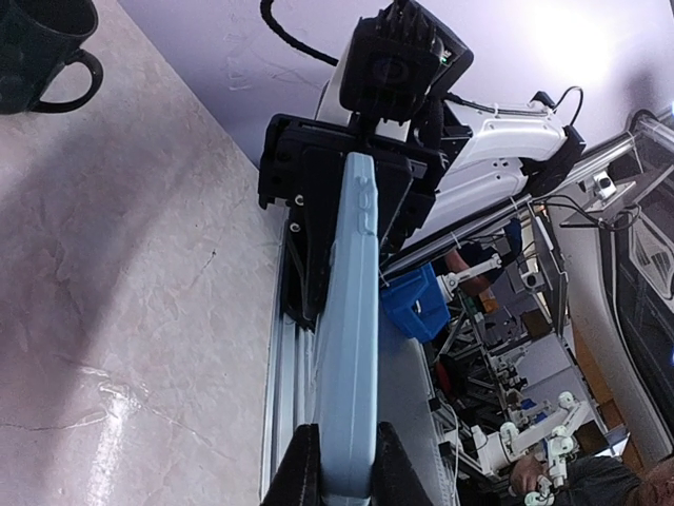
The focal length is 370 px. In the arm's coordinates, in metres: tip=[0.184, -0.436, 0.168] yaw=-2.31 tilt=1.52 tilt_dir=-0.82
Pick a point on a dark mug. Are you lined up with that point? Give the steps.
Dark mug: at (43, 46)
Where the gripper would land if it went straight down: (86, 490)
Error right in the image ≈ -0.203 m
Error up in the image ≈ 0.147 m
Image right, in the arm's axes = (cos(yaw), sin(yaw)) = (cos(-2.31), sin(-2.31)) = (-0.674, -0.739)
Image up, in the arm's axes = (-sin(yaw), cos(yaw)) = (0.739, -0.674)
Move = error right × image right + error up × image up = -0.203 × (-0.674, -0.739) + 0.147 × (0.739, -0.674) = (0.245, 0.051) m
Target = tip + move = (0.184, -0.436) + (0.245, 0.051) = (0.429, -0.385) m
Distance to move = √(0.245² + 0.051²) = 0.250 m
Lined up (within 0.02 m)? 0.250 ≥ 0.02, so no
